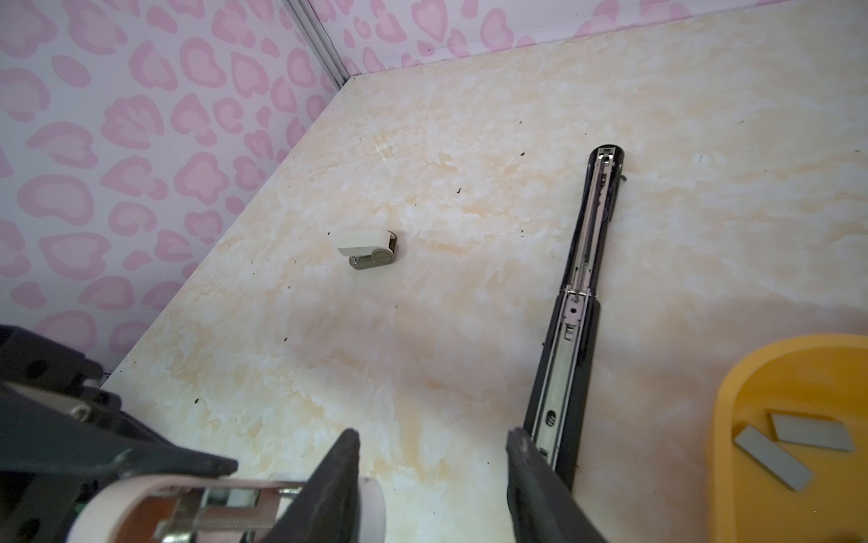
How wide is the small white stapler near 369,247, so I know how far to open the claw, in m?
About 0.041 m, judging by the image.

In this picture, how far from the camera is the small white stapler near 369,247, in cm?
Close to 33.0 cm.

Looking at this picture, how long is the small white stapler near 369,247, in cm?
Approximately 6.3 cm.

